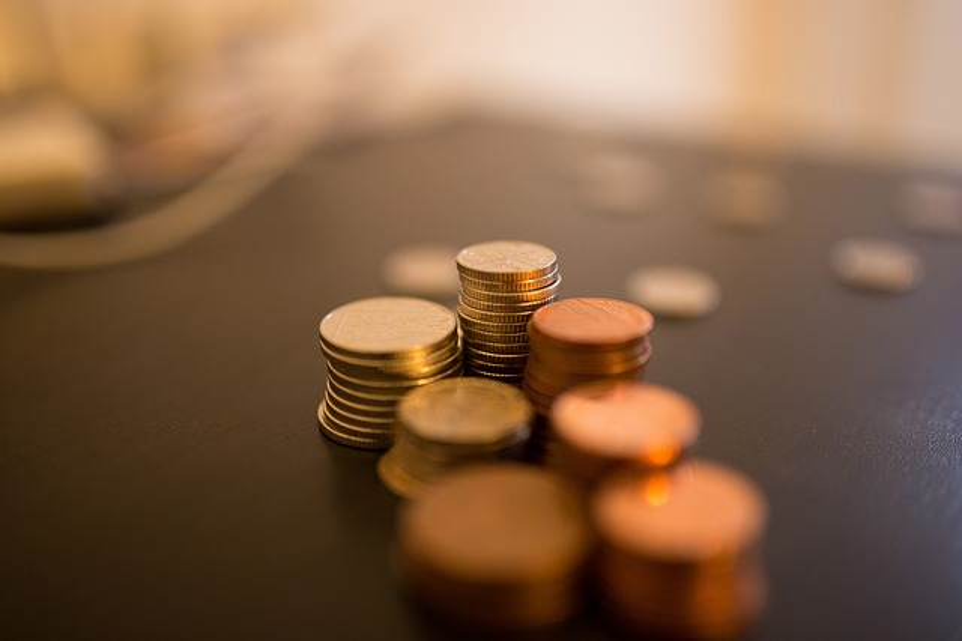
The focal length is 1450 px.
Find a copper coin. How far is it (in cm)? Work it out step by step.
Position in the image: (496, 525)
Edge pixels: (399, 527), (586, 525)
Span in the image = √((586 − 399)² + (527 − 525)²) = 187 px
True span ≈ 2.1 cm
Depth = focal length × true span / span in the image = 1450 × 2.1 / 187 = 16.3 cm
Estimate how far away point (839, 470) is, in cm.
19.5
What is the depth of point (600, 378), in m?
0.185
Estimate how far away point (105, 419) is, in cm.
20.8
